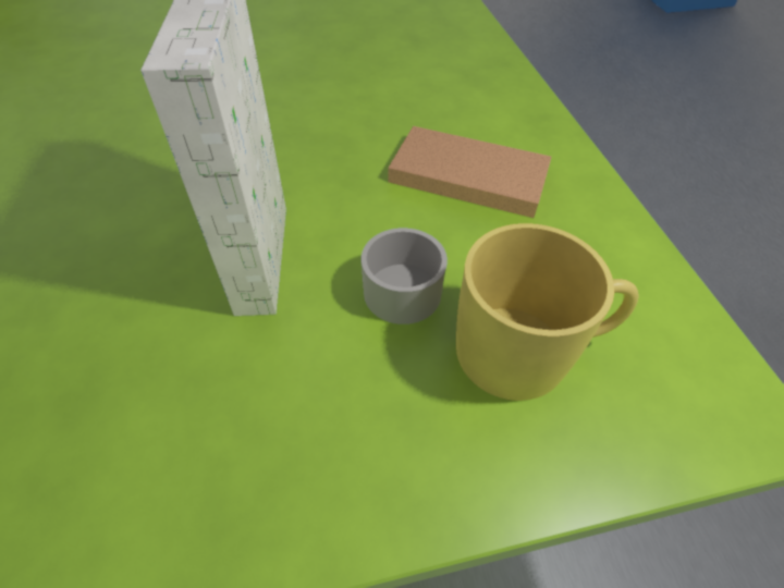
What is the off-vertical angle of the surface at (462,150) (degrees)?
90

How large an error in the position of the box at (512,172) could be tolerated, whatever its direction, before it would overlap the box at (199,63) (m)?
0.113

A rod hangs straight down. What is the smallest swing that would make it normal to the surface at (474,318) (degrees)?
89

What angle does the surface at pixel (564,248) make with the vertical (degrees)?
0

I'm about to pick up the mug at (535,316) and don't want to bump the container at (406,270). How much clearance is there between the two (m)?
0.023

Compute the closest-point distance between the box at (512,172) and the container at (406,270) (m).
0.103

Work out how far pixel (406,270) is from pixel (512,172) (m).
0.166

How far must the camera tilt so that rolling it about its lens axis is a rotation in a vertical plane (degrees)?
51

